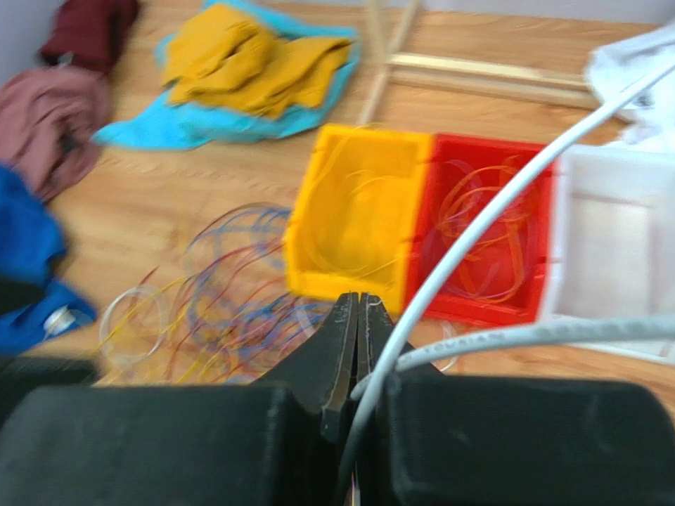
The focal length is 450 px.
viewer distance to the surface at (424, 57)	0.548 meters.
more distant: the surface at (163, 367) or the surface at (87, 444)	The surface at (163, 367).
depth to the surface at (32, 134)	0.639 meters.
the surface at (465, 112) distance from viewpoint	0.556 meters.
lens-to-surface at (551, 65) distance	0.554 meters.
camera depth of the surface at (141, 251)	0.583 meters.
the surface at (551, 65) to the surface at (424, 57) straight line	0.163 meters.
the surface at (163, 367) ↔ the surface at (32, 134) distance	0.390 meters.
